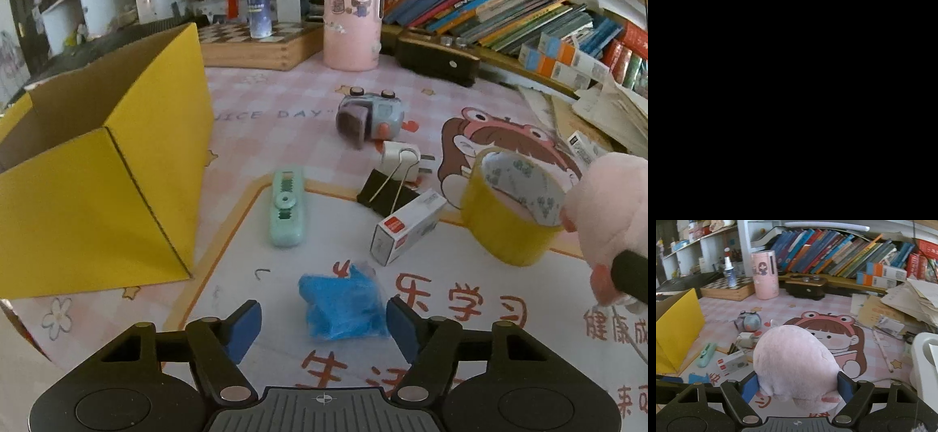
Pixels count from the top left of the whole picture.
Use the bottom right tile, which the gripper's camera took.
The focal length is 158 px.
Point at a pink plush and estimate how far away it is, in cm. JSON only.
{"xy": [794, 363], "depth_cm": 12.1}
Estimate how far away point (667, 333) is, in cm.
24.4
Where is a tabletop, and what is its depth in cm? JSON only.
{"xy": [802, 306], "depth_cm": 45.6}
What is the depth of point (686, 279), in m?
0.82
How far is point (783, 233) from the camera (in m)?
0.54
